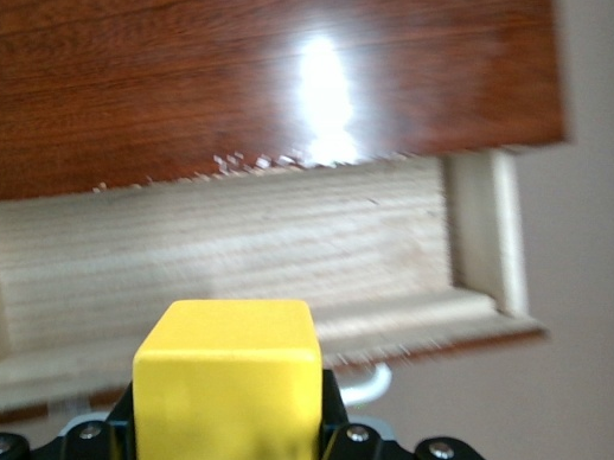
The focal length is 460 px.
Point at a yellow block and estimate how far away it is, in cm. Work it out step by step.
Location: (228, 370)
Edges: (134, 405), (320, 405)
Apparent size = 320 - 134 = 186 px
True size ≈ 5.0 cm
Distance from the camera = focal length · true size / apparent size = 460 · 5.0 / 186 = 12.4 cm
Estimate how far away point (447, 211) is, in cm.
31.1
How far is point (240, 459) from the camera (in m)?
0.123
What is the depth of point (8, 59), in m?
0.200
